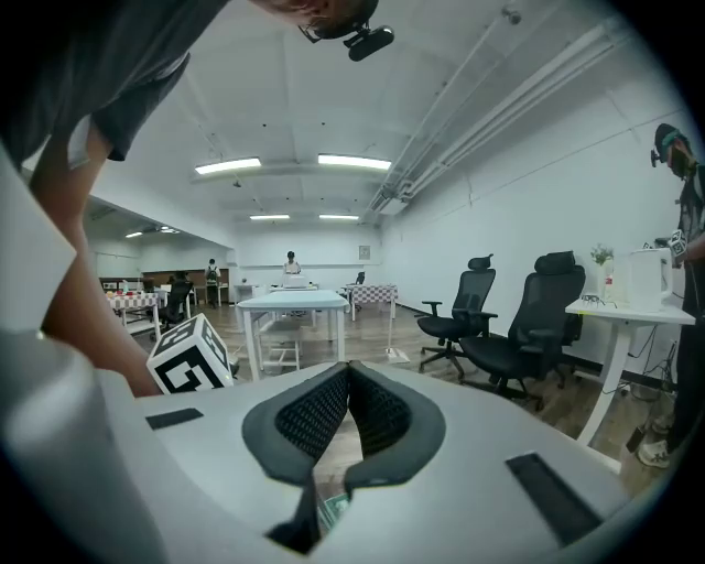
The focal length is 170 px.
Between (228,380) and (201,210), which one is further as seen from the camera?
(201,210)

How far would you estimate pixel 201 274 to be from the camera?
463.2 cm

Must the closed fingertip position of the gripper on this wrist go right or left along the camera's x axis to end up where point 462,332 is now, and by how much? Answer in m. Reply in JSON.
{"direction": "right", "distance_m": 1.077}

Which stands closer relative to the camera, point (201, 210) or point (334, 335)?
point (334, 335)

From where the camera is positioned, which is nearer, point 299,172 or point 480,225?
point 480,225

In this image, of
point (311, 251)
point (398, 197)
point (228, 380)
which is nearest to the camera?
point (228, 380)

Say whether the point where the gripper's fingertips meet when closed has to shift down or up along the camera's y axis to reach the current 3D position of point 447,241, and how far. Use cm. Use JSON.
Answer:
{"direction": "up", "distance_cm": 80.3}

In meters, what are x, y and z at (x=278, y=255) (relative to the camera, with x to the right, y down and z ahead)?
(-2.562, -0.898, 5.648)

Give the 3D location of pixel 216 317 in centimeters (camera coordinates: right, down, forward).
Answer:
(-330.5, 93.8, 342.9)

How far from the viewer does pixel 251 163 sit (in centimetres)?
215.0

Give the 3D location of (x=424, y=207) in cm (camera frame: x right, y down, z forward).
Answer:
(177.9, -172.1, 356.8)

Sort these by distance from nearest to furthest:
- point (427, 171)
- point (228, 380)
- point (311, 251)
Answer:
point (228, 380) < point (427, 171) < point (311, 251)

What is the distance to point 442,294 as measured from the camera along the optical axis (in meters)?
3.144

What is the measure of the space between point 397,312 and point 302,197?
4.318 metres

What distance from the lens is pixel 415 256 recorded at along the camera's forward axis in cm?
407.3

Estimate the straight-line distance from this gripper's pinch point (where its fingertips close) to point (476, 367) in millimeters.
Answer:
1985

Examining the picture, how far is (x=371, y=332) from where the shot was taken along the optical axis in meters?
2.737

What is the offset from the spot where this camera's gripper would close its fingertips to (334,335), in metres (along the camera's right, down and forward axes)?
(-0.247, 0.861, 2.547)

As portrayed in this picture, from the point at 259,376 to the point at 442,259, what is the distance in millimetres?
3491

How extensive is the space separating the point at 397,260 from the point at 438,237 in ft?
6.414

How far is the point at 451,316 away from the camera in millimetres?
2867

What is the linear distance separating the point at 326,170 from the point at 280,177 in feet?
4.126

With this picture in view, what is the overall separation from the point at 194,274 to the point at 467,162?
8.086 m

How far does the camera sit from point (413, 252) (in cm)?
415.6

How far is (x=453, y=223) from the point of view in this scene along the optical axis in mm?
2750

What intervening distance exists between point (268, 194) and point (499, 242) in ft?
18.067

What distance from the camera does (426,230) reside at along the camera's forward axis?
3.574m
